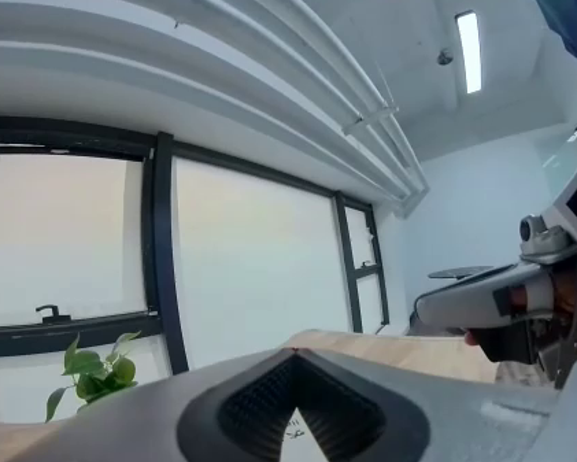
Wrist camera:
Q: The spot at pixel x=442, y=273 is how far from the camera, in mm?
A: 1953
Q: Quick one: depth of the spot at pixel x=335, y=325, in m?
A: 1.657
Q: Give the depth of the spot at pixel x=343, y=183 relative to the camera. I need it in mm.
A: 1879
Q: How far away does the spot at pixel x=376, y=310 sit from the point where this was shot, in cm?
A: 229.4
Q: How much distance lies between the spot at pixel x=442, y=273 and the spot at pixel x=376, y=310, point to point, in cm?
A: 88.6
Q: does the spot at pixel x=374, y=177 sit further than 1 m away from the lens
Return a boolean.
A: true
